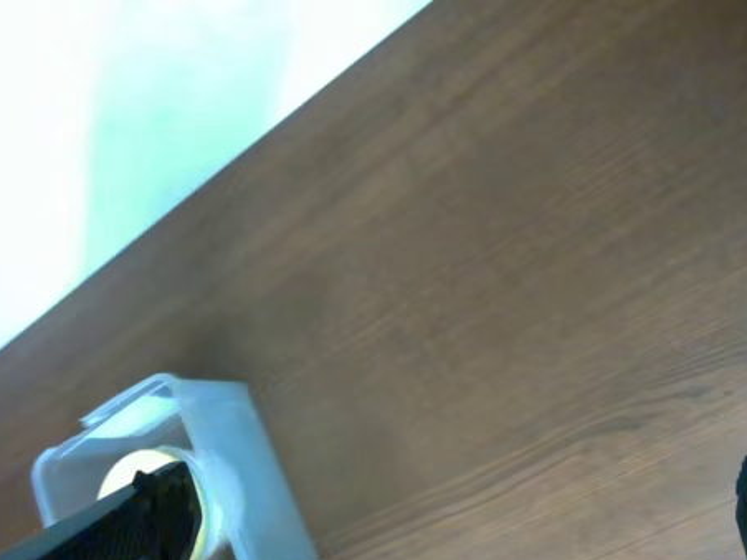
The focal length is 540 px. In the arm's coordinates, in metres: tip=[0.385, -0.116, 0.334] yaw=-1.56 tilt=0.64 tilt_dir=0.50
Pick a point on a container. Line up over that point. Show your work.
Container: pixel (192, 415)
Where the gripper would land: (604, 394)
Gap right in the picture ~ -0.320 m
Gap up in the picture ~ -0.021 m
Picture right, in the arm's axes = (cos(yaw), sin(yaw)) = (cos(-1.56), sin(-1.56)) = (0.011, -1.000)
Picture up, in the arm's axes = (-sin(yaw), cos(yaw)) = (1.000, 0.011)
Move = gap right * picture right + gap up * picture up = -0.320 * (0.011, -1.000) + (-0.021) * (1.000, 0.011) = (-0.025, 0.320) m
Target = tip + move = (0.385, -0.116) + (-0.025, 0.320) = (0.360, 0.204) m
Distance to move = sqrt((-0.025)**2 + 0.320**2) = 0.321 m
Lined up already (within 0.02 m)? 0.321 >= 0.02, so no
